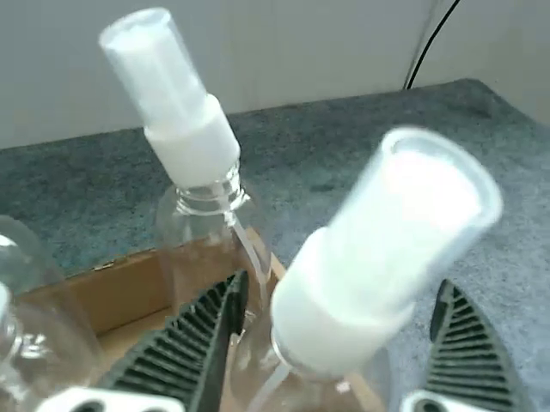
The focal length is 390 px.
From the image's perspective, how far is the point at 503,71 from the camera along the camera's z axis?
18.28 inches

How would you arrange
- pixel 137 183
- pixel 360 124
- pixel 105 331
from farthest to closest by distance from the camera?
pixel 360 124
pixel 137 183
pixel 105 331

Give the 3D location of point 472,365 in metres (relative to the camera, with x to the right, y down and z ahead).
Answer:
(0.039, 0.033, 0.080)

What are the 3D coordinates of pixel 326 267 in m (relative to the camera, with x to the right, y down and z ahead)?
(0.007, 0.010, 0.063)

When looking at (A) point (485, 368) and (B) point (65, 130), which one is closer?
(A) point (485, 368)

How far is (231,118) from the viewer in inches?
14.41

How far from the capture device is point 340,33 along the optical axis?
35.7cm

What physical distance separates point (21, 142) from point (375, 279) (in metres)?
0.350

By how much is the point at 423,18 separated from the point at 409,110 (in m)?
0.088

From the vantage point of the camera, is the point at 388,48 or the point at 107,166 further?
the point at 388,48

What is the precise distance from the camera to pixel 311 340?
0.223ft

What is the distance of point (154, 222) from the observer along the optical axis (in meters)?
0.257

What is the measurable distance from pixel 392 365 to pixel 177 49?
16.6 cm

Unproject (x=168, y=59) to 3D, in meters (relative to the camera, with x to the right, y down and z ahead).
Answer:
(-0.027, -0.034, 0.091)

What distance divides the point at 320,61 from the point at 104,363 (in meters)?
0.305

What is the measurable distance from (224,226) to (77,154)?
0.244 metres

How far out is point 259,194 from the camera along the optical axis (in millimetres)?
282

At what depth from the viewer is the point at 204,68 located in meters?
0.333

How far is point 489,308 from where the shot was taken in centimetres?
21.5

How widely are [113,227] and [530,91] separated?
0.526 meters

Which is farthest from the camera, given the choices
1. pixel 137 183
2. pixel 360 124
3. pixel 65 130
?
pixel 360 124

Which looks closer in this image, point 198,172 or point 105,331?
point 198,172

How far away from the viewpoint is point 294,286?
69 millimetres
